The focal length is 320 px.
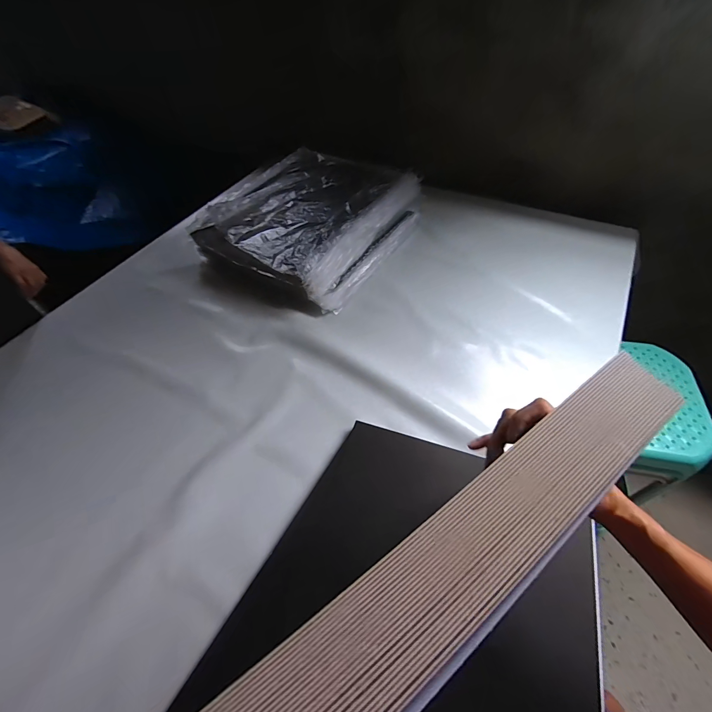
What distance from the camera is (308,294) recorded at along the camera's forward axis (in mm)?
738

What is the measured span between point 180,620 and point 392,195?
3.285 ft

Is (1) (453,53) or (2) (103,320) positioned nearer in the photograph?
(2) (103,320)

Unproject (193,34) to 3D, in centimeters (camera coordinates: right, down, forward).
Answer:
(-66.0, -130.6, 130.2)

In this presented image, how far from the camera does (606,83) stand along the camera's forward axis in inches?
31.00

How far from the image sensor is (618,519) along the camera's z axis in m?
0.287

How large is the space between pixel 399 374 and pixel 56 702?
0.774 metres

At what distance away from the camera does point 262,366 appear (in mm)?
702

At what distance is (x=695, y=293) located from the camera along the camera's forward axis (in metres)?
1.186

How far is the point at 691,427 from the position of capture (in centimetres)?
74.1

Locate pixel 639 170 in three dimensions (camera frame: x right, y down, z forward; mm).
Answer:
(869, -568, 982)

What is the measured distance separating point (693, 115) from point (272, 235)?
112.3cm

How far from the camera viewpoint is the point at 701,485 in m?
1.245

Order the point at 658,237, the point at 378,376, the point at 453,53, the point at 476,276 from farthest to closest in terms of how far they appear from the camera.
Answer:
the point at 658,237
the point at 453,53
the point at 476,276
the point at 378,376

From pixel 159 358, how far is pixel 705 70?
1.434 metres

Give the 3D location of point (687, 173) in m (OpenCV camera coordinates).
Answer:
(0.946, -0.520, 0.913)

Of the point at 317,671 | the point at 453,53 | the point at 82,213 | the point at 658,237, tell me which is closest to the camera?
the point at 317,671

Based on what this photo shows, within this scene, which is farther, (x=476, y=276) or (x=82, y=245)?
(x=82, y=245)

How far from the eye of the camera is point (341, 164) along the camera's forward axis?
3.342 ft

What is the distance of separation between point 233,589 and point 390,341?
0.519 metres

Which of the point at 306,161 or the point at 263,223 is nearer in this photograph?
the point at 263,223

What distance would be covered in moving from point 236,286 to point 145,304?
231 millimetres

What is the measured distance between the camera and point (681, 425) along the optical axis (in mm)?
746
